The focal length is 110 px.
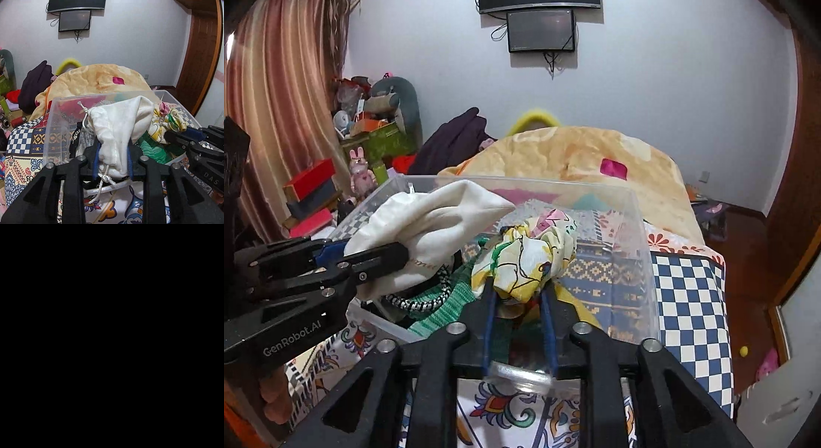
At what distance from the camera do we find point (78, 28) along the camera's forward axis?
950 mm

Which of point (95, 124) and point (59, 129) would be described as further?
point (59, 129)

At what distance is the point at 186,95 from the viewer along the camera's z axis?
181.3 cm

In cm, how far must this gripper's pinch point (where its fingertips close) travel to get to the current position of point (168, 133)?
8.0

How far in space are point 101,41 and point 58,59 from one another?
63.8 centimetres

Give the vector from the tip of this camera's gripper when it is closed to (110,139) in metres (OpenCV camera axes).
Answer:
(-0.004, -0.008, -0.031)

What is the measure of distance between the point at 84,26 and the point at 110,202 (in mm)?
1488

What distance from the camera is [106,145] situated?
95 mm

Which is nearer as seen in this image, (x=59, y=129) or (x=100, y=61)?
(x=59, y=129)

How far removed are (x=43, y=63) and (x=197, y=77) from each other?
7.713ft

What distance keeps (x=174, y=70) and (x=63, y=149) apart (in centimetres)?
243.6

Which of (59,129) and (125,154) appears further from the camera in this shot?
(59,129)

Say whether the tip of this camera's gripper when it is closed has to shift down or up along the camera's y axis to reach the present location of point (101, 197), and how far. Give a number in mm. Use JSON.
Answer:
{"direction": "down", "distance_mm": 97}

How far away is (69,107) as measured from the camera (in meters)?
0.194

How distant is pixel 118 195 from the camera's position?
0.128 meters

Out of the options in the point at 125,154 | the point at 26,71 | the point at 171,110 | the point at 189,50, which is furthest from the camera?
the point at 189,50

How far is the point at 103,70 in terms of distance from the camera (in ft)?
2.335

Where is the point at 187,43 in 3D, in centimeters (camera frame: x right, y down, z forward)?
(155.8, -142.7, 142.2)

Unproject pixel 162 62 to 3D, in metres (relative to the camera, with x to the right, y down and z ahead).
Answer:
(0.939, -0.933, 1.678)

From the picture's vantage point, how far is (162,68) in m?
1.764

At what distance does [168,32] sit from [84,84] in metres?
1.841

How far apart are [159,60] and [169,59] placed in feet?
0.864

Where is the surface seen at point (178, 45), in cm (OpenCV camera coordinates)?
(133.5, -133.2, 149.9)

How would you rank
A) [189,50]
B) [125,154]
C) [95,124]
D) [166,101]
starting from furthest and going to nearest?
[189,50]
[166,101]
[95,124]
[125,154]

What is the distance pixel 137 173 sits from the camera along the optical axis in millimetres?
65

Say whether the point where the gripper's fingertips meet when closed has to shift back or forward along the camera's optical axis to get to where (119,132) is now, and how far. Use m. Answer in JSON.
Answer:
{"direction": "back", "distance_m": 0.021}

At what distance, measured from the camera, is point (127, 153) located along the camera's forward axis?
3.62 inches
